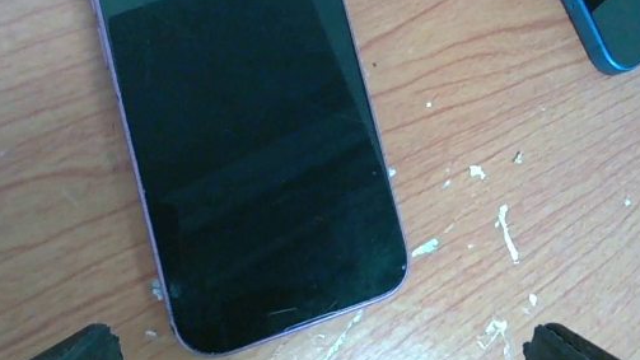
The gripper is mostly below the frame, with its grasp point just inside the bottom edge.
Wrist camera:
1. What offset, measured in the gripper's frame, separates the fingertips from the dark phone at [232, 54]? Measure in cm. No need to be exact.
It needs 3 cm to the left, 4 cm up and 7 cm forward.
